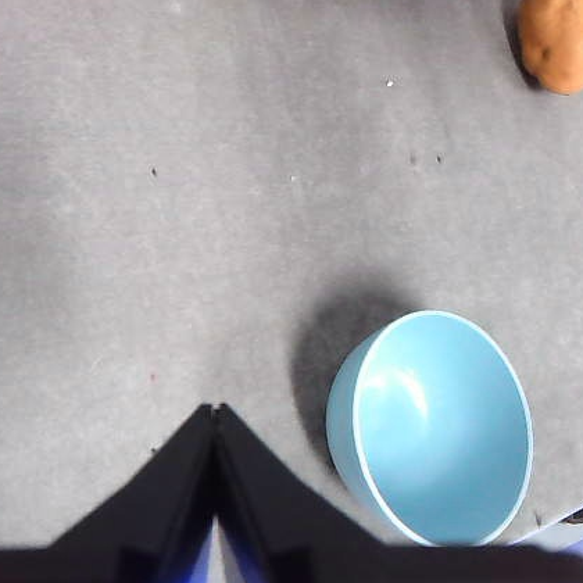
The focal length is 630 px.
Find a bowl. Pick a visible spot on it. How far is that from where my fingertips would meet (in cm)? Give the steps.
Where the fingertips would meet: at (218, 449), depth ≈ 12.3 cm
Bowl: at (432, 429), depth ≈ 37.3 cm
Forward = object depth - fingertip depth = 37.3 - 12.3 = 25.0 cm
Right of the fingertips ≈ 12.8 cm
Down from the fingertips ≈ 4.8 cm
Total distance = sqrt(forward^2 + right^2 + down^2) = sqrt(25.0^2 + 12.8^2 + 4.8^2) = 28.5 cm
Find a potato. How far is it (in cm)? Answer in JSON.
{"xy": [567, 31], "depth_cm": 46.4}
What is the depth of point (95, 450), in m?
0.30
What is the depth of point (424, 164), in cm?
42.8
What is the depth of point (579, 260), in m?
0.48
